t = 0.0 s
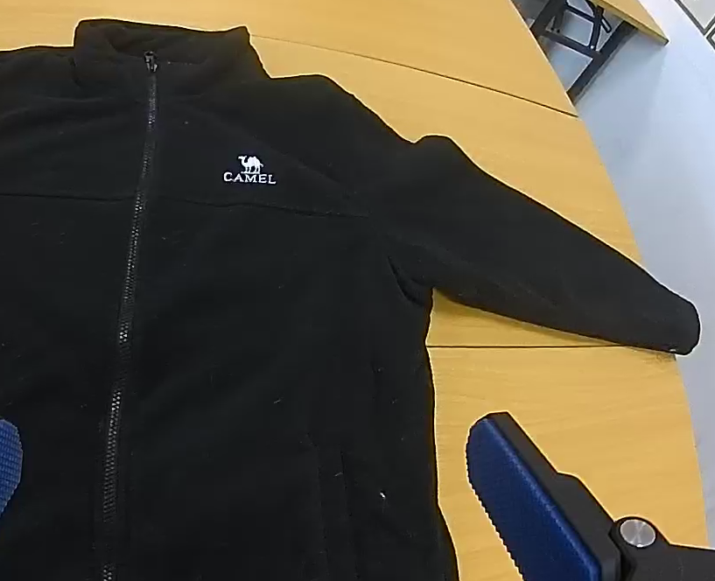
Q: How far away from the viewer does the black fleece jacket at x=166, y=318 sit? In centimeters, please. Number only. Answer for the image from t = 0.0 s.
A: 40.5
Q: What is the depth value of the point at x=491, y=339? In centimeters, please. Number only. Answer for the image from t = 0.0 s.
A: 53.7
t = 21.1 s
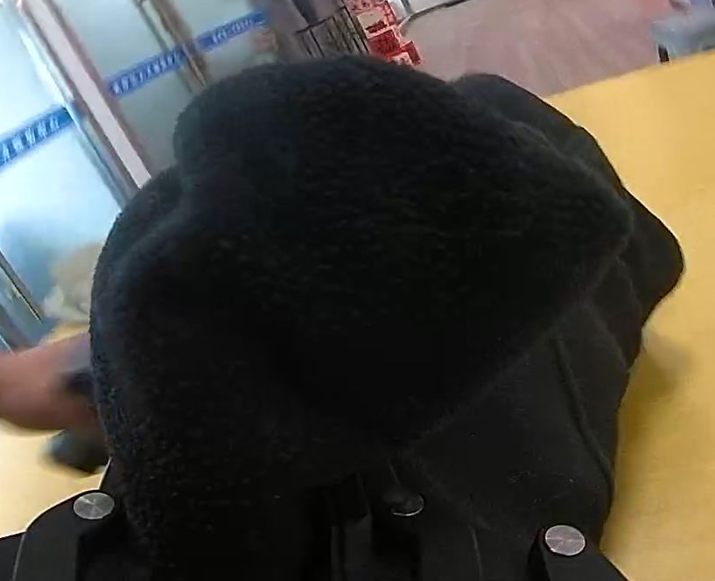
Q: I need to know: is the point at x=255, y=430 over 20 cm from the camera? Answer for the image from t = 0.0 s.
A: yes
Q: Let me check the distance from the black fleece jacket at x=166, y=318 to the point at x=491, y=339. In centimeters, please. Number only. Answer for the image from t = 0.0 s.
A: 31.6
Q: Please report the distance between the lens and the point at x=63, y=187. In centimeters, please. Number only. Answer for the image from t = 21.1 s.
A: 213.7
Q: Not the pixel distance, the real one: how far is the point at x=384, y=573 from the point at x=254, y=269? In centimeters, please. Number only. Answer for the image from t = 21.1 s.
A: 4.8
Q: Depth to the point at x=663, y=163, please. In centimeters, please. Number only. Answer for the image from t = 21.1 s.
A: 50.9
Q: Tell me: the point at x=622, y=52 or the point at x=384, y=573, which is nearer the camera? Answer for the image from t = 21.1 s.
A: point at x=384, y=573
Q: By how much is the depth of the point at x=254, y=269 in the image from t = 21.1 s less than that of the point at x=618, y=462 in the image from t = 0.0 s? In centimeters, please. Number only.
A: 46.8
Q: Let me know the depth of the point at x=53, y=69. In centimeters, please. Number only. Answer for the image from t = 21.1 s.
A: 209.0
